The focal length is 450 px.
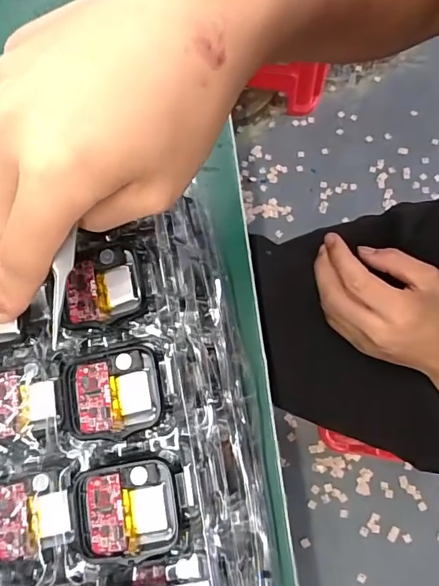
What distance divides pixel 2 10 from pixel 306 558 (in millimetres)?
978

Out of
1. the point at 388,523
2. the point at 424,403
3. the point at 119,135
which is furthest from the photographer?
the point at 388,523

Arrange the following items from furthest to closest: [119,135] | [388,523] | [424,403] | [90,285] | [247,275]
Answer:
[388,523]
[424,403]
[247,275]
[90,285]
[119,135]

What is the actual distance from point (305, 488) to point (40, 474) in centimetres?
82.4

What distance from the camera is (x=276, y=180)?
1.12 metres

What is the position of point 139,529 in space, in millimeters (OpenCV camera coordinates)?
(-34, 100, 190)

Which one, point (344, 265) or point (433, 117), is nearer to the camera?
point (344, 265)

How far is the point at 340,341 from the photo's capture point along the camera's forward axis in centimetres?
39.0

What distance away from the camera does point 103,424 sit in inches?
7.87

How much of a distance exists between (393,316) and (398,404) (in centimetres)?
9.8

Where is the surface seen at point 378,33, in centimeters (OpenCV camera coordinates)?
(10.0, -16.2, 28.1)

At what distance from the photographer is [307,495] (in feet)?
3.01

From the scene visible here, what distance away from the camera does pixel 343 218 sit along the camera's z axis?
1.07 meters

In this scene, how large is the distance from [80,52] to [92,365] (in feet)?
0.42

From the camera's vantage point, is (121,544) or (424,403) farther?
(424,403)

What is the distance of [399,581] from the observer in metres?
0.86

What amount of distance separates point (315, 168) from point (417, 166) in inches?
10.09

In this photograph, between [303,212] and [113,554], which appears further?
[303,212]

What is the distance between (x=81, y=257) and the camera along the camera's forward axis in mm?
219

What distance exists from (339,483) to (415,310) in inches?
27.94

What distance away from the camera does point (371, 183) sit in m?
1.11

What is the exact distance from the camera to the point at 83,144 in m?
0.15

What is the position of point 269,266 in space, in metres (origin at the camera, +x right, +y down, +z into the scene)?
(0.045, -0.024, 0.406)
